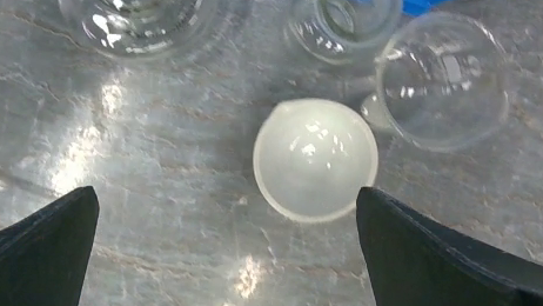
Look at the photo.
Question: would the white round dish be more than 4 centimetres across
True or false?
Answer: true

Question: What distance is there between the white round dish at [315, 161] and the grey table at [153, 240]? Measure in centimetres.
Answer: ~10.4 centimetres

